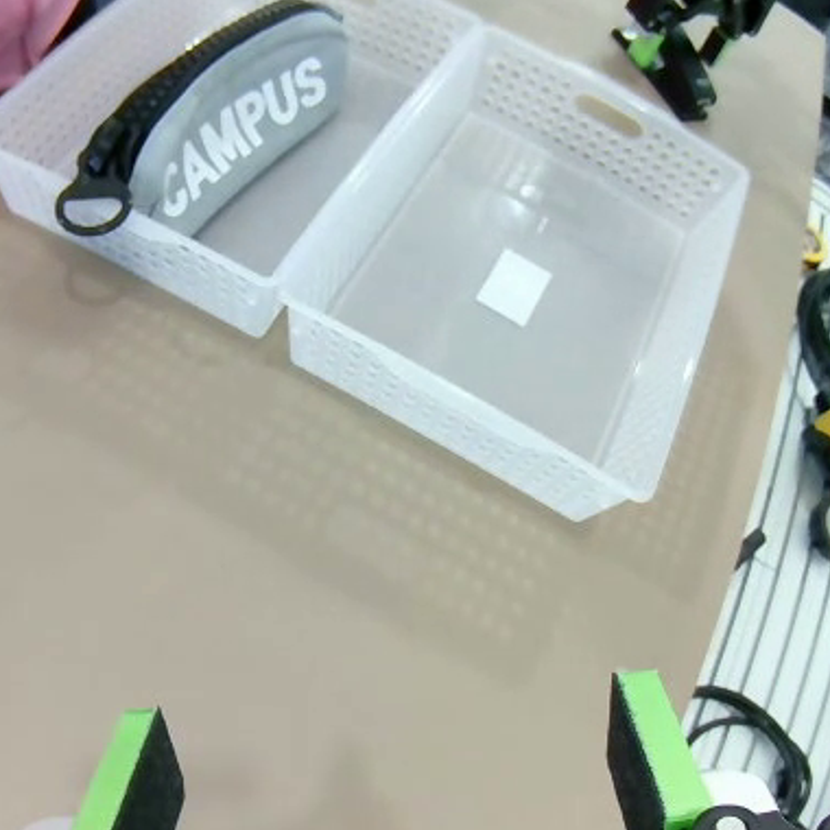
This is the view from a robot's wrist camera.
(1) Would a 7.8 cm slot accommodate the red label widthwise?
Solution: I can't answer that: there isn't a red label in the photo.
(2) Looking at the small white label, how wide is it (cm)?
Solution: Roughly 3.5 cm
